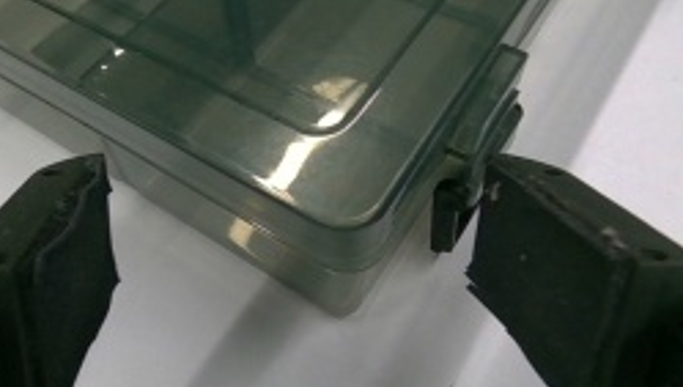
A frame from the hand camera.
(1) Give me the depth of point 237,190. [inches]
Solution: 3.9 in
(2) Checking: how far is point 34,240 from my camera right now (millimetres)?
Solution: 70 mm
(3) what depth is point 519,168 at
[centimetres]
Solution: 9.7 cm
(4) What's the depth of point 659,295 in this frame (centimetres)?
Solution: 7.4 cm
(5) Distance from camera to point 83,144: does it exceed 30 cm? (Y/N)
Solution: N
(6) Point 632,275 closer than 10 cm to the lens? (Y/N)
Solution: Y
